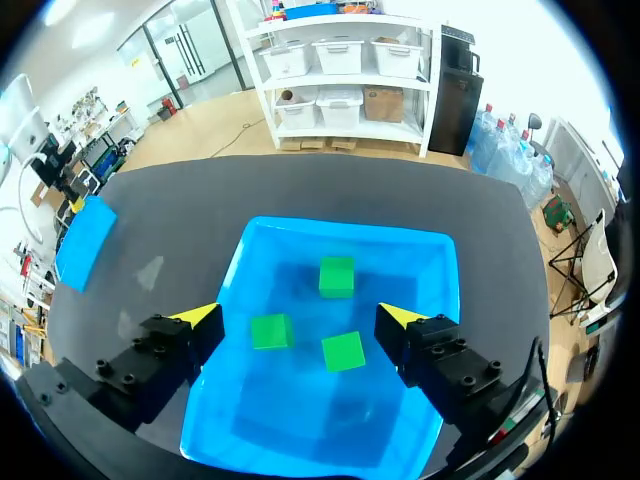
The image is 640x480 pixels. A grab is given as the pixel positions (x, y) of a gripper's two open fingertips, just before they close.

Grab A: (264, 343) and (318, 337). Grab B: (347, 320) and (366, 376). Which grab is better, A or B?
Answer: B

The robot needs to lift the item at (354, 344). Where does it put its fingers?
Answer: [[315, 357], [372, 345]]

